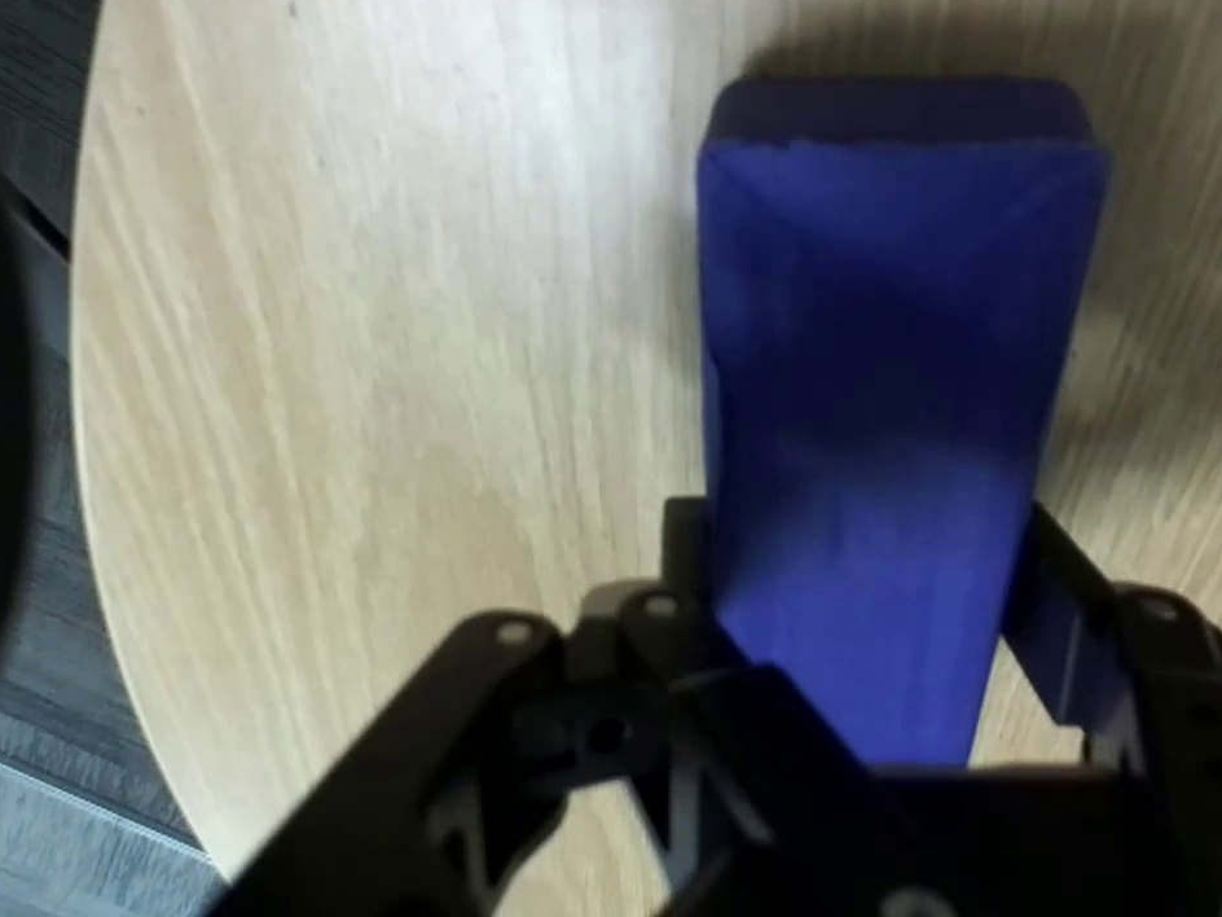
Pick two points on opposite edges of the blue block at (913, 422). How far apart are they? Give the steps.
Physical size ~ 4.9 cm
Edge pixels: (704, 422), (1047, 423)
Size in pixels = sqrt((1047 - 704)**2 + (423 - 422)**2) = 343 px
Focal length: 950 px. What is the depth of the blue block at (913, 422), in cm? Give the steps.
Distance from the camera = focal length * physical size / size in pixels = 950 * 4.9 / 343 = 13.6 cm
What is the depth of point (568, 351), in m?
0.182
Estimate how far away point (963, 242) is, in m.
0.121
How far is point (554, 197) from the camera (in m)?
0.164
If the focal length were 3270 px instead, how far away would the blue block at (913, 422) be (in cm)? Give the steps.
Distance from the camera = focal length * physical size / size in pixels = 3270 * 4.9 / 343 = 46.7 cm
